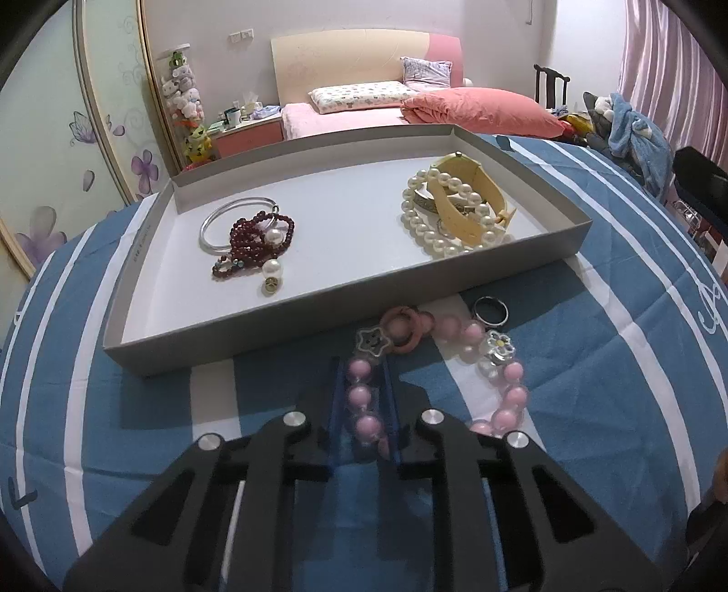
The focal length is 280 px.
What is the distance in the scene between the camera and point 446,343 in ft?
0.45

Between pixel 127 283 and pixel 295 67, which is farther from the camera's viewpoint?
pixel 295 67

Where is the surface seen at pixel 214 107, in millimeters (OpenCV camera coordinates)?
(-1067, -1353, 1452)

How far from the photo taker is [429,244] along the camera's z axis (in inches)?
7.00

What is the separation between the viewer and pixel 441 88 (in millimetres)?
1585

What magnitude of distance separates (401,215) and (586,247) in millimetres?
166

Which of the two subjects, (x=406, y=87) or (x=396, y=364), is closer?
(x=396, y=364)

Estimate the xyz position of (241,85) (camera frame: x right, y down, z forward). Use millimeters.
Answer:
(-859, -1483, 1411)

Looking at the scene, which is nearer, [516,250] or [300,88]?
[516,250]

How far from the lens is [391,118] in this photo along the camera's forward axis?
1.28 meters

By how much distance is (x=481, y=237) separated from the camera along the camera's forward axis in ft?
0.52

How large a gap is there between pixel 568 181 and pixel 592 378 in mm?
281

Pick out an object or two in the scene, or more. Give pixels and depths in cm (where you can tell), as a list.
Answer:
- dark band ring [490, 311]
- shallow grey tray [291, 313]: 11.8 cm
- pink bead bracelet [514, 383]
- blue-and-white striped bedspread [614, 410]
- silver bangle [228, 222]
- pearl strand [437, 227]

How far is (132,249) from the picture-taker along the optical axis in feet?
0.48

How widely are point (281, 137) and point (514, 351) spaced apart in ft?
6.09

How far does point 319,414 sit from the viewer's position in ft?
0.27

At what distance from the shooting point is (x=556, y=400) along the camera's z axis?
11.0cm

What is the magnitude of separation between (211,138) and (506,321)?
6.451 feet
